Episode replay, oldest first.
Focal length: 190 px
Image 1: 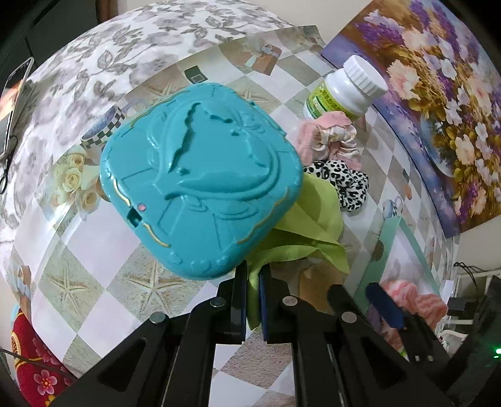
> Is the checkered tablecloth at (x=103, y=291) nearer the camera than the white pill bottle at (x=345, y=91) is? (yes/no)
Yes
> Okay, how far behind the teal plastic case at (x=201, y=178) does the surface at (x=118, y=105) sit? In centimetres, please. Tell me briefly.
6.3 cm farther.
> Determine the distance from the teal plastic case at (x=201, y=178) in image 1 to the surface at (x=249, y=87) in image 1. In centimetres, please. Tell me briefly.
Somewhere around 18.5 cm.
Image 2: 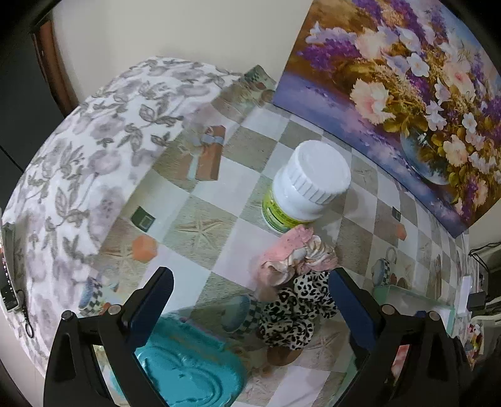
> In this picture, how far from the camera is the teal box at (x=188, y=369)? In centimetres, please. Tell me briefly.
Looks like 8.1 cm.
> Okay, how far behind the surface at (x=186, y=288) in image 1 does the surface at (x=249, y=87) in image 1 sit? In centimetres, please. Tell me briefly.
Around 5.1 cm deeper.
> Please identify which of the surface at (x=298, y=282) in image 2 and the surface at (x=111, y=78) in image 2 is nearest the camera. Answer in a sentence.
The surface at (x=298, y=282) in image 2 is in front.
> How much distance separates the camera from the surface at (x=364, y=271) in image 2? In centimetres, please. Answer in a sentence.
It's roughly 21.6 cm from the lens.
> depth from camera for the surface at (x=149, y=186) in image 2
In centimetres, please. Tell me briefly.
19.5 cm or so.
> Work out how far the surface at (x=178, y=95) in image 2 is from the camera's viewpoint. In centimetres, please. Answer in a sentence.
It's 27.5 cm away.
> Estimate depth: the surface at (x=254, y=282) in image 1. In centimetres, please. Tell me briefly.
Depth: 10.0 cm.
